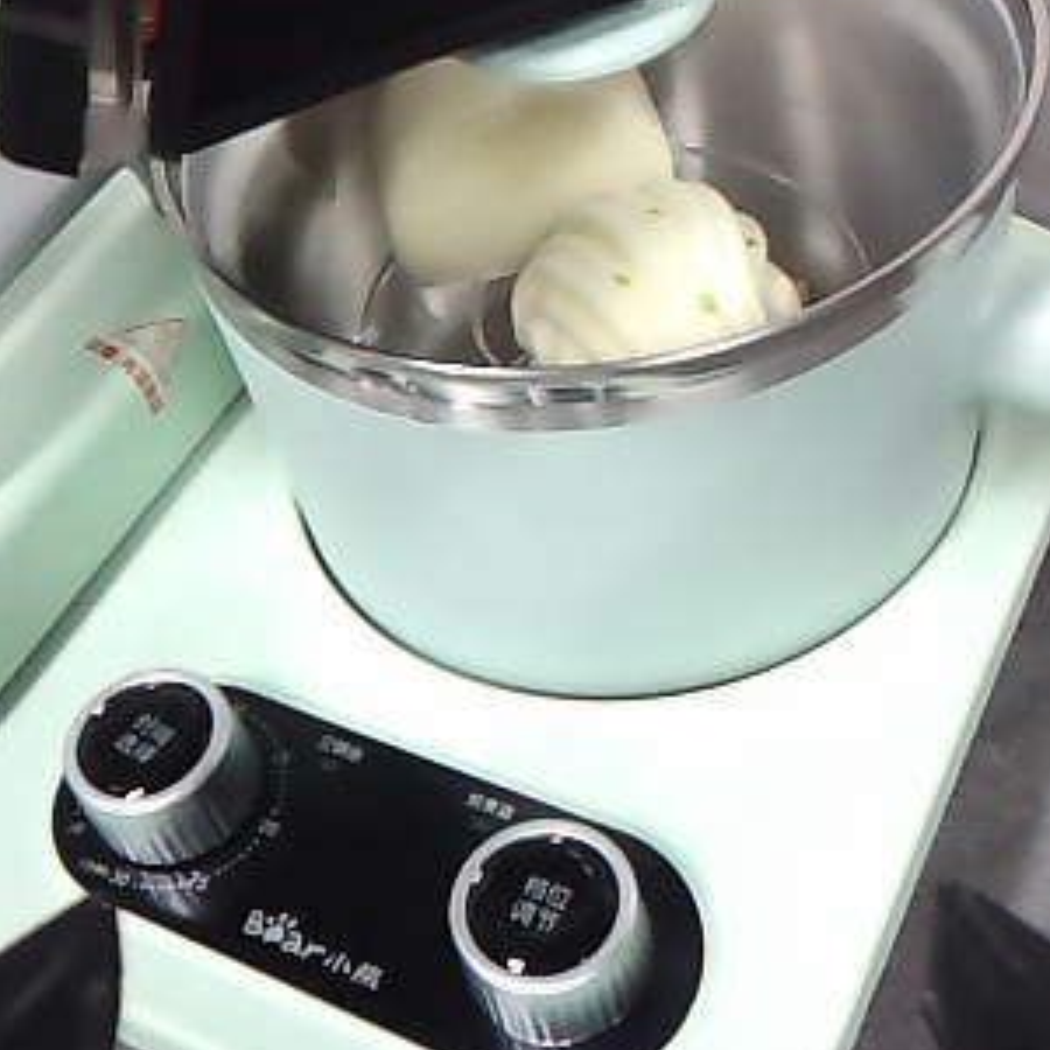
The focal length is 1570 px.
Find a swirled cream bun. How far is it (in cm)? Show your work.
Location: (659, 278)
Edge pixels: (517, 313), (765, 238)
Span in pixels = √((765 - 517)² + (313 - 238)²) = 259 px
True span ≈ 4.9 cm
Distance from the camera = focal length · true span / span in pixels = 1570 · 4.9 / 259 = 29.7 cm
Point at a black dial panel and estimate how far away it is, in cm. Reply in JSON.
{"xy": [386, 901], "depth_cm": 29.3}
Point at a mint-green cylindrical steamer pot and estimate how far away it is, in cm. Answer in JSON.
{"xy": [631, 484], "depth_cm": 26.2}
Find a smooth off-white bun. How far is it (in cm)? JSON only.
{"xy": [474, 173], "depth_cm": 32.3}
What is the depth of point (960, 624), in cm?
31.3
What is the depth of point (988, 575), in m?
0.319
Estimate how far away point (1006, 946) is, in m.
0.107
